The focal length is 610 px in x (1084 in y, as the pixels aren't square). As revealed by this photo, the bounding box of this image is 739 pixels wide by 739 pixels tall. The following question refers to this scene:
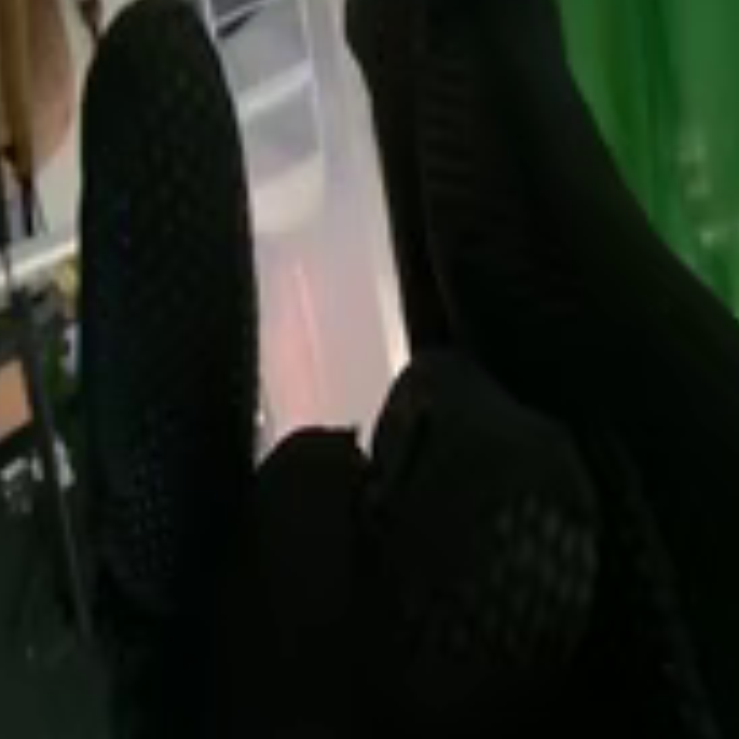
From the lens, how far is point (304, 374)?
3.397 m

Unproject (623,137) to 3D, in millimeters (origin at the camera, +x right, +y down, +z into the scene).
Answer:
(552, -284, 1310)

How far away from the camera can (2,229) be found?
2.488ft

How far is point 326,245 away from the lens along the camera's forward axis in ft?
10.469

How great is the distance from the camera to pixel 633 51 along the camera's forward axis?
1274 mm

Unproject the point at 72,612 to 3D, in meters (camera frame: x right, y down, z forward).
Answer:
(-0.348, 0.161, 0.723)

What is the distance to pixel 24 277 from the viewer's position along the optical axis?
0.615m

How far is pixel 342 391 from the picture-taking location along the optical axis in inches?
130.22

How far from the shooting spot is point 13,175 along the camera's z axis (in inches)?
34.81

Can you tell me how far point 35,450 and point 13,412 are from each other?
1.34 inches

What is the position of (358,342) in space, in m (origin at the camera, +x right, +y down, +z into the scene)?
(-0.053, -0.077, 3.209)

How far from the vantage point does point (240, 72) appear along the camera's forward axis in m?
3.097

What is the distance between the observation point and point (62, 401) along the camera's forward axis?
2.425ft
